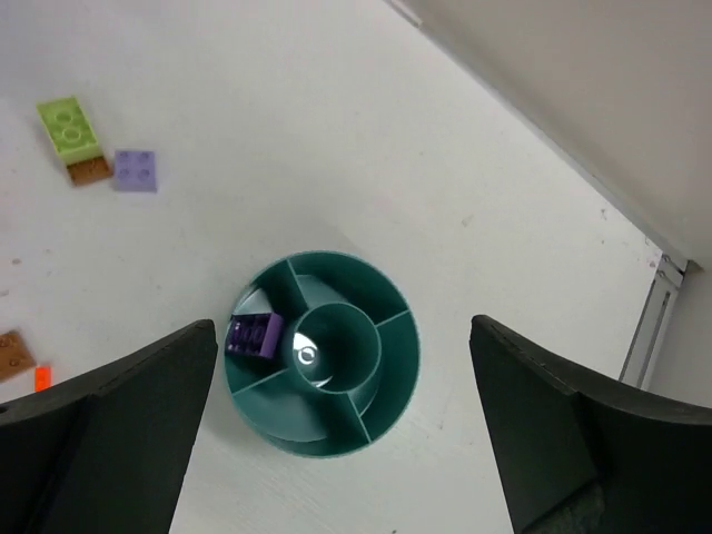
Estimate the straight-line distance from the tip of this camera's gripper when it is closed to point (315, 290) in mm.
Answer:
246

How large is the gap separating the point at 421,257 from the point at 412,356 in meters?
0.15

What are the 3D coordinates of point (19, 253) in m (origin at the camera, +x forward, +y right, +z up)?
(0.348, -0.271, 0.014)

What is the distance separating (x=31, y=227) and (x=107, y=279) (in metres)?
0.07

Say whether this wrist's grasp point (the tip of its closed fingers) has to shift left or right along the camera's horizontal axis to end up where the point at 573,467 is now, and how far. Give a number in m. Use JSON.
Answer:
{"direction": "right", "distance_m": 0.044}

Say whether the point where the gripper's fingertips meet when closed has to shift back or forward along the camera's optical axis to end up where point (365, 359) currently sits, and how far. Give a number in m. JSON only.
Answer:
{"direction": "forward", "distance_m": 0.178}

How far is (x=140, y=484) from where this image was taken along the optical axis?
0.317 ft

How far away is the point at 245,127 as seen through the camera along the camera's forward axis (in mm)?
438

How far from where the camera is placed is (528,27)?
511mm

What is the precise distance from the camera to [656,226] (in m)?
0.62

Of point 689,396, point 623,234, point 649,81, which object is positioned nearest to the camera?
point 649,81

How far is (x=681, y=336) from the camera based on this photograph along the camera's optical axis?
1.943 feet

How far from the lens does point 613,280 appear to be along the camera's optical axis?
560 mm

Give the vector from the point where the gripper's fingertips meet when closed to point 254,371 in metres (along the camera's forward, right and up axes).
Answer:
(0.189, -0.075, -0.059)

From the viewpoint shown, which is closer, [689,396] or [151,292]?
[151,292]

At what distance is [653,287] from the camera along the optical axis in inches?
23.15

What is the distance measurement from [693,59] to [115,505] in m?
0.59

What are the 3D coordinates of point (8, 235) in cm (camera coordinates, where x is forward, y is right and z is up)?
(34.8, -28.0, 2.8)

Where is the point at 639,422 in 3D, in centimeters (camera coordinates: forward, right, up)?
(6.0, 3.9, -2.1)

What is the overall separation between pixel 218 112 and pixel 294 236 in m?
0.14

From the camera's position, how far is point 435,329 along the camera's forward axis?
1.498 feet

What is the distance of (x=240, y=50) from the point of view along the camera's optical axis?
456 mm

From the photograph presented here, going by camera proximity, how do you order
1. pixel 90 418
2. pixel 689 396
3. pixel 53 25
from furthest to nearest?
1. pixel 689 396
2. pixel 53 25
3. pixel 90 418

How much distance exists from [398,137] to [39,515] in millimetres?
479

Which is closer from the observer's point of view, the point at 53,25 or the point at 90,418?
the point at 90,418

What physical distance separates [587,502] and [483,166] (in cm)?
49.8

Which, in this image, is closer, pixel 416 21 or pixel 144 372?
pixel 144 372
